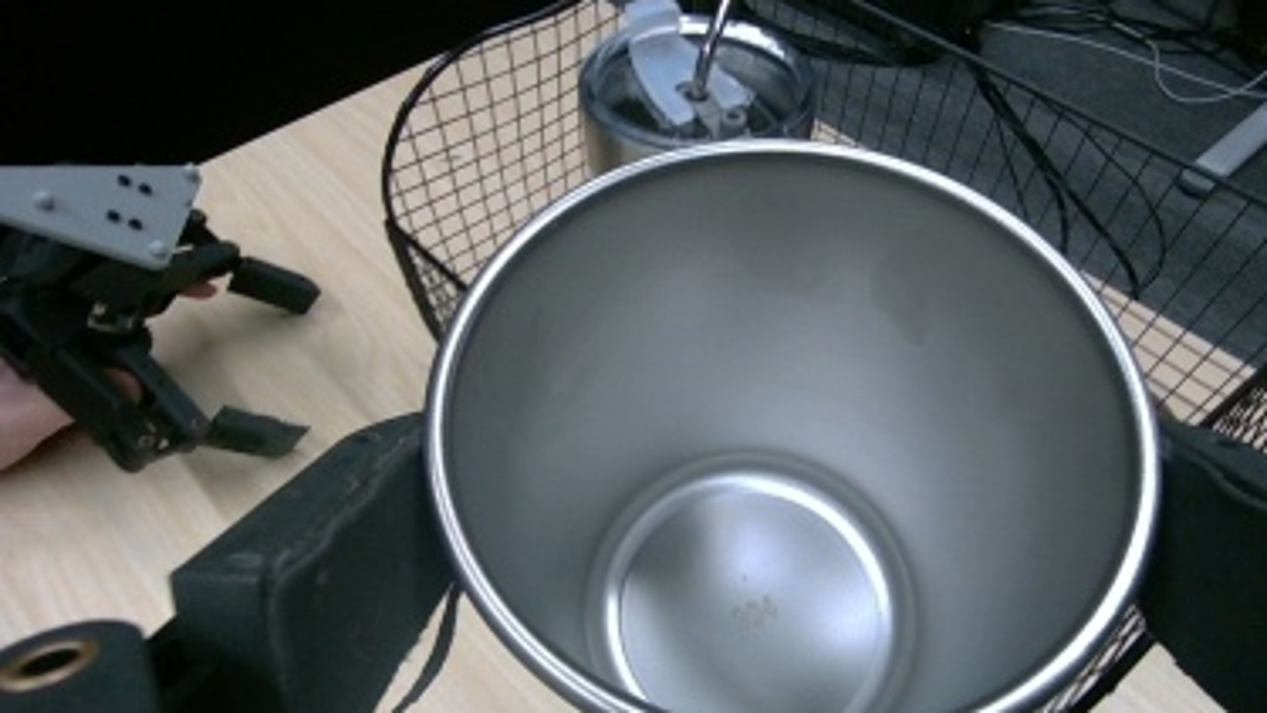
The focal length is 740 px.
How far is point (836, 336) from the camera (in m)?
0.12
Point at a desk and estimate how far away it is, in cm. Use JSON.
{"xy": [305, 194], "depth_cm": 47.7}
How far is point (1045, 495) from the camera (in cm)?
9.8
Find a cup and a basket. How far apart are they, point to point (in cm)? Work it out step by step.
Cup: pixel (761, 498), depth ≈ 13.6 cm
Basket: pixel (1180, 278), depth ≈ 139.5 cm
Gap across the image ≈ 91.4 cm
Depth gap = 139.5 - 13.6 = 125.9 cm
Total distance = √(gap across the image² + depth gap²) = √(91.4² + 125.9²) = 155.6 cm
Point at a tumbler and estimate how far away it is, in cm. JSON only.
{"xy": [694, 82], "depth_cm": 27.1}
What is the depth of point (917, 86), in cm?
171.1
